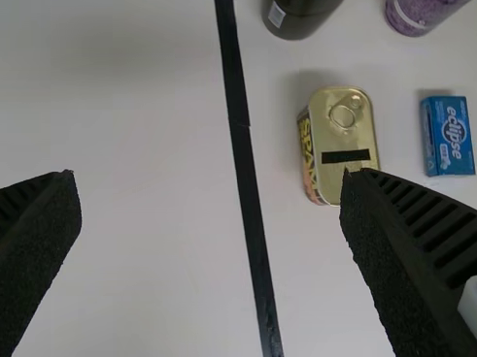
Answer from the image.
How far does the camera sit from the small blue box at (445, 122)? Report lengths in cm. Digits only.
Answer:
36.2
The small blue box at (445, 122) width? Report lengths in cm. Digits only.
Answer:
4.3
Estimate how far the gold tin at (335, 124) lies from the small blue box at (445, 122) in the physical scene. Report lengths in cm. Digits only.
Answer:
12.3
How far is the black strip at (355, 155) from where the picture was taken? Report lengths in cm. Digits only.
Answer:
31.9
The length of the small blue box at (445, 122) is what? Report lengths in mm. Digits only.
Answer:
75
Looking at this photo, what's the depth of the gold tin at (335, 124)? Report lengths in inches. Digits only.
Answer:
12.6
